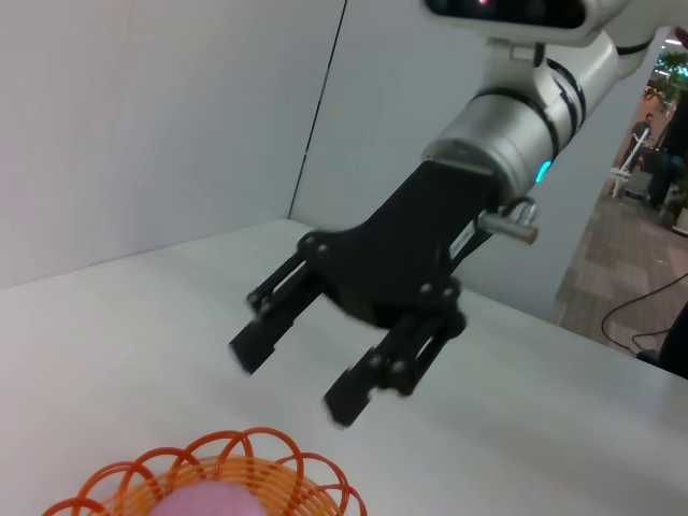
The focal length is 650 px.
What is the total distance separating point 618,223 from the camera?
14.051ft

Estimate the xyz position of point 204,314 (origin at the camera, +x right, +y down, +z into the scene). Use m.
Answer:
(-0.114, 0.046, 0.568)

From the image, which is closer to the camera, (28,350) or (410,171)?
(28,350)

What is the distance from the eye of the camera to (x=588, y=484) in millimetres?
483

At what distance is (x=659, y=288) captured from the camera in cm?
303.3

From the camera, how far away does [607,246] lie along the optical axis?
3569 millimetres

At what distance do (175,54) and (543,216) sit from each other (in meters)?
0.459

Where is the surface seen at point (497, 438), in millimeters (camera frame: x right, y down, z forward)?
(124, 137, 508)

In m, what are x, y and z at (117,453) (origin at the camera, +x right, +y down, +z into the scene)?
(-0.125, 0.110, 0.378)

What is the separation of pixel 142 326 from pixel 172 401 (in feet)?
0.340

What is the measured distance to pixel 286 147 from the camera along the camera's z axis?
2.707ft

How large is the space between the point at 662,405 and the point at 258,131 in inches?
20.25

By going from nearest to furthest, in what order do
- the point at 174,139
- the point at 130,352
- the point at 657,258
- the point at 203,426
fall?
the point at 203,426
the point at 130,352
the point at 174,139
the point at 657,258

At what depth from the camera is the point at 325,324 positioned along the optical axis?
61.7 cm

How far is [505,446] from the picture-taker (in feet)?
1.639

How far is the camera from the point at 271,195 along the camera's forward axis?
2.773 feet

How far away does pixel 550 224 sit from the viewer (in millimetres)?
785

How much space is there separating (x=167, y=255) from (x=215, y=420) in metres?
0.281

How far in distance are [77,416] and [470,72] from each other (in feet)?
1.905

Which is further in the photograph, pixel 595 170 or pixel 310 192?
pixel 310 192

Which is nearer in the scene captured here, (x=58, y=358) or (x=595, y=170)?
(x=58, y=358)

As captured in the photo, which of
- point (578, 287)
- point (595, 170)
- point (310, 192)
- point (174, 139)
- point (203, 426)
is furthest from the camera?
point (578, 287)

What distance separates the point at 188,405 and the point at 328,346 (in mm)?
166
